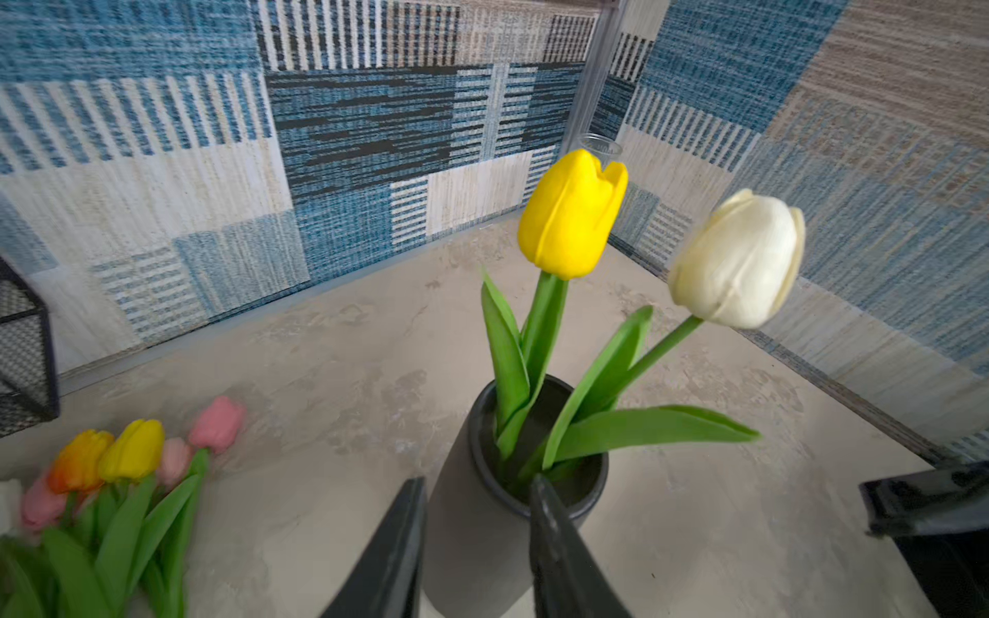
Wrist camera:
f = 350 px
Input: For the pink tulip near 221,419 to end up at the yellow tulip near 572,211, does it shift right or left?
Output: Right
Input: What is the depth of the yellow tulip near 572,211 relative to the pink tulip near 221,419, as seen from the camera: closer or farther?
Output: Closer
Input: Which direction in the image, down or up, should the yellow tulip near 572,211 be moved toward the pink tulip near 221,419?
Output: Down
